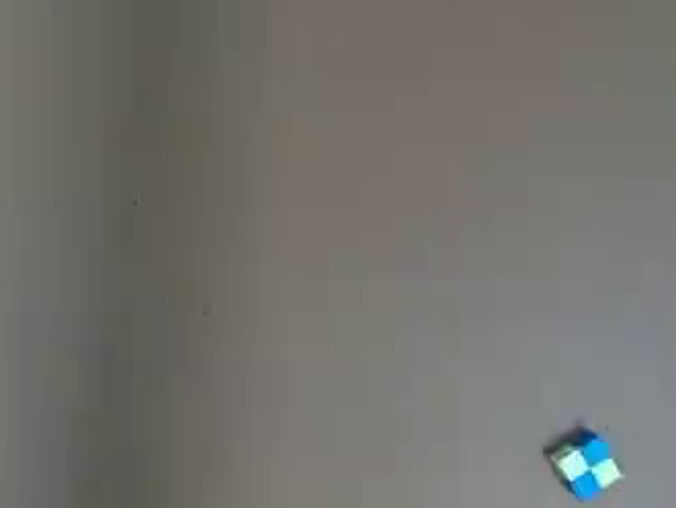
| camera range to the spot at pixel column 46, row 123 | 61.7 cm |
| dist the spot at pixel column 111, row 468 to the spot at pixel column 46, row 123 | 27.8 cm |
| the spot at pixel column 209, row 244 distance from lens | 63.1 cm |
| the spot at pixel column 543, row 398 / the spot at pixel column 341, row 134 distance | 27.4 cm |
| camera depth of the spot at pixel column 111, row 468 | 62.3 cm |
